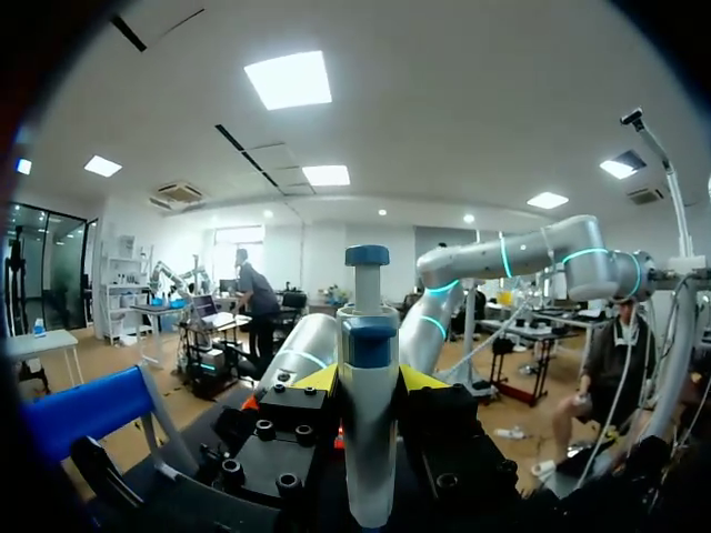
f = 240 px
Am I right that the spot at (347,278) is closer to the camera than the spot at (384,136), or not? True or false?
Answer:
False.
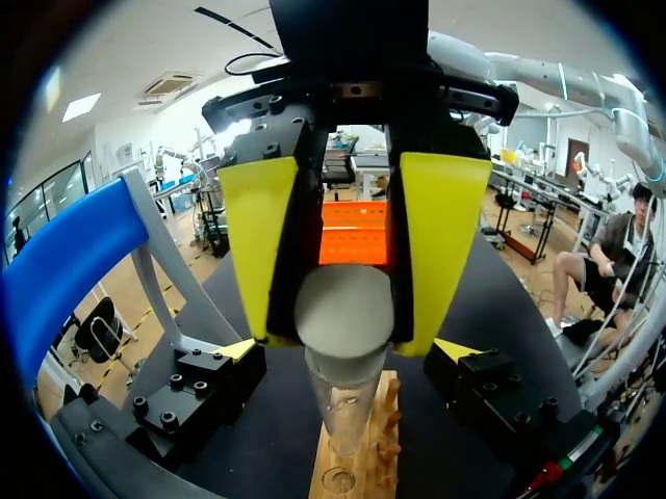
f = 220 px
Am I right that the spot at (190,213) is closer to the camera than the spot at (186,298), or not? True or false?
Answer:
False.
